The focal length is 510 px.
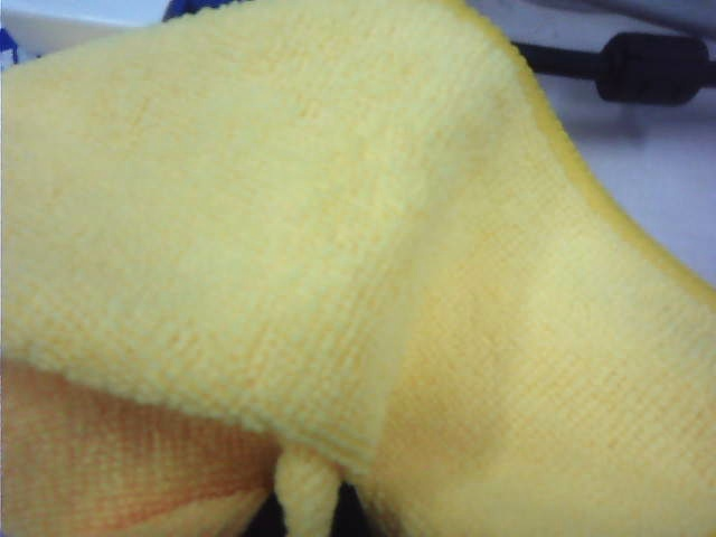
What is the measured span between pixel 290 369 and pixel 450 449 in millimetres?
37

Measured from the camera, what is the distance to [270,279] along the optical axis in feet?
0.29

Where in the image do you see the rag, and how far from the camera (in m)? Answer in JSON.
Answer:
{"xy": [337, 224], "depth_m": 0.095}

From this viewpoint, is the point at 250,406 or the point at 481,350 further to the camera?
the point at 481,350

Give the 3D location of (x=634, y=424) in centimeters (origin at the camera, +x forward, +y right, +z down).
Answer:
(10.2, 5.4, 3.1)

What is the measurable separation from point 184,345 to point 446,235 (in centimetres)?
5.5

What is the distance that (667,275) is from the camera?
113mm

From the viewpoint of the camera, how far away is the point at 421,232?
100mm

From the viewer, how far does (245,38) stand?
0.357ft

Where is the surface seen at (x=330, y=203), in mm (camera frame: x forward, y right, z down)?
(97, -6, -12)

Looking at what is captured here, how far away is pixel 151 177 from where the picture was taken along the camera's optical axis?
9.6 cm

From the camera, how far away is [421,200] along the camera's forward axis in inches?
3.94

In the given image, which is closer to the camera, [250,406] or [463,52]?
[250,406]

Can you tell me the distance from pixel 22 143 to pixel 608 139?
136mm

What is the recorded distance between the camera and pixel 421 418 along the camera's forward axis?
98mm

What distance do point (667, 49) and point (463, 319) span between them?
8.3cm

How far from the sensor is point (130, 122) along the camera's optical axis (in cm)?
10.1
